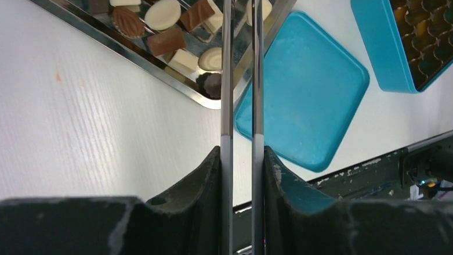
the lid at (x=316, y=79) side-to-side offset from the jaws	11cm right.
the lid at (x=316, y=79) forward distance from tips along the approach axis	20cm.
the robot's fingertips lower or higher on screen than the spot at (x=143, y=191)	Higher.
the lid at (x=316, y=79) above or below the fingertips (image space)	Above.
